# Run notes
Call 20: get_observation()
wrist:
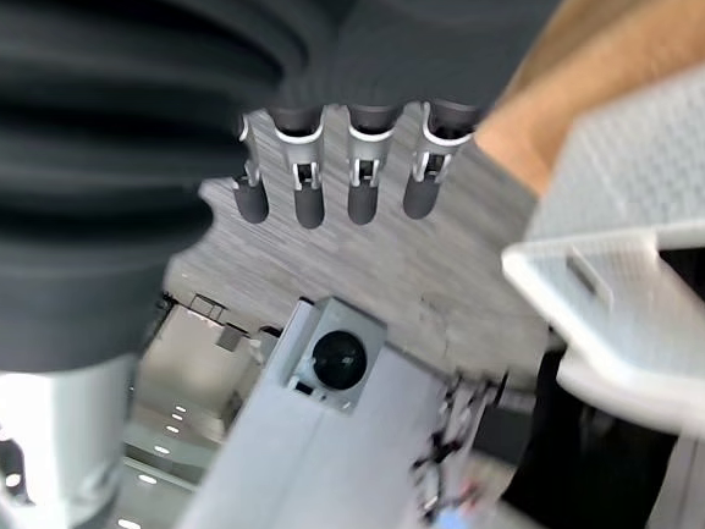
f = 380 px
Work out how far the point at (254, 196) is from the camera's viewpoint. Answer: The point at (254, 196) sits about 15.9 cm away.
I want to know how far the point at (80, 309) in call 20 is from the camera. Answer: Looks like 5.8 cm.
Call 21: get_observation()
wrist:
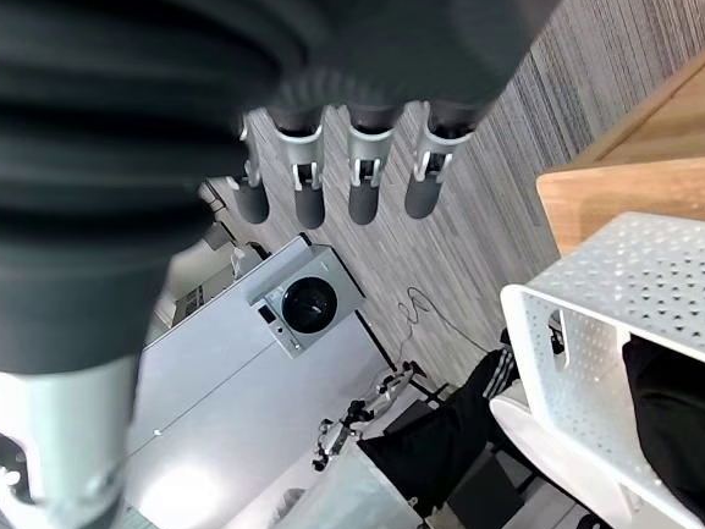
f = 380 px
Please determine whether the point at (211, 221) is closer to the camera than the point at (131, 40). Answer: no
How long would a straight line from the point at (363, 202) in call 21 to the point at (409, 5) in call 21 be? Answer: The distance is about 12.4 cm.
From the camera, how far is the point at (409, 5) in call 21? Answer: Around 6.4 cm.
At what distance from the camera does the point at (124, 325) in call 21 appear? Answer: About 5.9 cm.
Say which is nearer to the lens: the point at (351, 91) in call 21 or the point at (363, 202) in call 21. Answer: The nearer one is the point at (351, 91) in call 21.
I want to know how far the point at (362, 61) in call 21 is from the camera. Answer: That's 7.2 cm.
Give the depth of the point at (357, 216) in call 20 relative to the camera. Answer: Looks like 18.9 cm.
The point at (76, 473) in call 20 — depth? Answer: That's 8.3 cm.
